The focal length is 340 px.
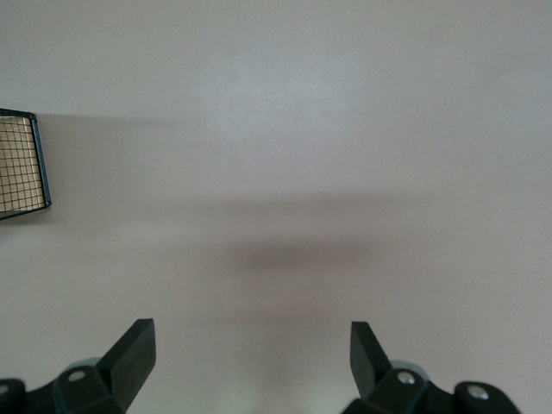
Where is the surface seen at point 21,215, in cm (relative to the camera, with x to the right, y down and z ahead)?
(-41.0, 1.1, 52.8)

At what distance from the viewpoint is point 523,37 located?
503 mm

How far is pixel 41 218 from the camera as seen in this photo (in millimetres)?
579

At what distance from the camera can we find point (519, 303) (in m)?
0.59

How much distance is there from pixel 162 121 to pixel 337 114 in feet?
0.93

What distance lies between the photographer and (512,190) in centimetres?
54.8

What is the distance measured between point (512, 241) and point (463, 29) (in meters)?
0.35

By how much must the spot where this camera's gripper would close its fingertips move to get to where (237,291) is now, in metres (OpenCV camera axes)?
(-0.062, 0.089, 0.432)

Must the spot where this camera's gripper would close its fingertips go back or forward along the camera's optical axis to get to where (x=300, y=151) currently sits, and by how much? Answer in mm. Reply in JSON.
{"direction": "forward", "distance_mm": 381}

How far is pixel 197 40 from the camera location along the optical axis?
0.52 meters

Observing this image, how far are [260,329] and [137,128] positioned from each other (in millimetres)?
409

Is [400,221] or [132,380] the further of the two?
[400,221]

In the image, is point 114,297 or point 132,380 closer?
point 132,380

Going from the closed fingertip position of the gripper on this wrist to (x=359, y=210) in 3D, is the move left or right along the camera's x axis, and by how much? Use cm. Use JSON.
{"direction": "right", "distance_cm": 14.7}

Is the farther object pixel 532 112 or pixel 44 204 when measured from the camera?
pixel 44 204

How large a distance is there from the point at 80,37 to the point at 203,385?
0.64m

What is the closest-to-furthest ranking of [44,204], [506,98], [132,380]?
[132,380] < [506,98] < [44,204]

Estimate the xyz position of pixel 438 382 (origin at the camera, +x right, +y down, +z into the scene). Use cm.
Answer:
(30.1, 32.7, 62.1)

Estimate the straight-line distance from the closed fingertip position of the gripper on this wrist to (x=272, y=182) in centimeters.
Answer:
40.6

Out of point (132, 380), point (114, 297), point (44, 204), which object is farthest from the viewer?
point (114, 297)

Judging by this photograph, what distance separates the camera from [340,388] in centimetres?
62.9

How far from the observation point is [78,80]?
0.53m

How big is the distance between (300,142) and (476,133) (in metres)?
0.28

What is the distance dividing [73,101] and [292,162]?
1.216 feet

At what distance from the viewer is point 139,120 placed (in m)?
0.54

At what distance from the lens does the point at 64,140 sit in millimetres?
551

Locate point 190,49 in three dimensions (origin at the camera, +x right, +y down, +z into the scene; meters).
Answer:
(-0.138, -0.248, 0.518)
